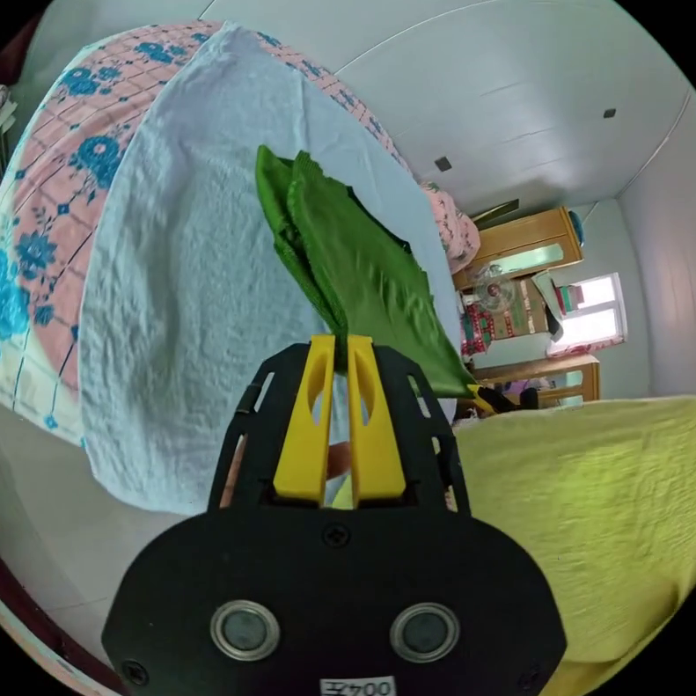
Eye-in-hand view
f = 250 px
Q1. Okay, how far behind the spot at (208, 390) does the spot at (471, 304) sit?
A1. 8.4 feet.

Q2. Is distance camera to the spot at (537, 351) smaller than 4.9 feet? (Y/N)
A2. N.

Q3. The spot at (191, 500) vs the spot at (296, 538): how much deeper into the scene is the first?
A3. 0.5 feet.

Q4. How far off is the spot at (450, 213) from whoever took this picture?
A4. 5.7 feet.

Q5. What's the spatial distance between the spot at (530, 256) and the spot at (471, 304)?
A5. 3.4 feet.

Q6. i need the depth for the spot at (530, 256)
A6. 8.3 feet.

